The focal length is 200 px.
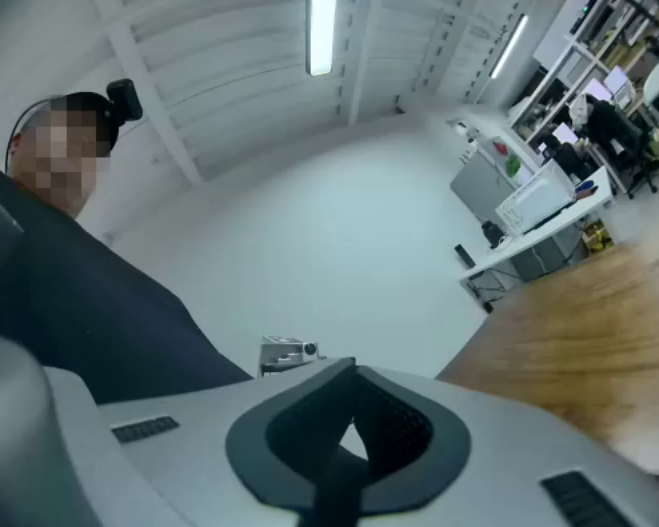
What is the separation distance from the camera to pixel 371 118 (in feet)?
7.11

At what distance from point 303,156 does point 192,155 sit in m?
1.05

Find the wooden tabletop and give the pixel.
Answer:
(652, 322)

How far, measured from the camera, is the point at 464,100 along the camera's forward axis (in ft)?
9.04

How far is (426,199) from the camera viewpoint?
1.71 meters

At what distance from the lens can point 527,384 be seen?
258 mm

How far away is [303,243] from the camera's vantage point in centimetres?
154.9

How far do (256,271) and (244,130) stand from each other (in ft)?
4.48

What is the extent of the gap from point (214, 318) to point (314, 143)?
1.87 m

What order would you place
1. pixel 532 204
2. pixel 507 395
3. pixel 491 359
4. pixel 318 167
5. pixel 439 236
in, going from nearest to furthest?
pixel 507 395 < pixel 491 359 < pixel 532 204 < pixel 439 236 < pixel 318 167

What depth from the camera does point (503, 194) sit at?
4.250 feet

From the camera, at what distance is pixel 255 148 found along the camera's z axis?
1931mm

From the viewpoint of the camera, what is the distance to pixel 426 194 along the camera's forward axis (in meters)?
1.74

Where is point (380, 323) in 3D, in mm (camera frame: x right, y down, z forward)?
(349, 418, 1333)

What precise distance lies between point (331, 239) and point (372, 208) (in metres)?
0.46

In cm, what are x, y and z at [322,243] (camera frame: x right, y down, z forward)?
(-5.8, -15.3, 154.9)

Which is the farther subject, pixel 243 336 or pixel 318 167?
pixel 318 167

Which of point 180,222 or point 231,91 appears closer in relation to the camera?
point 231,91
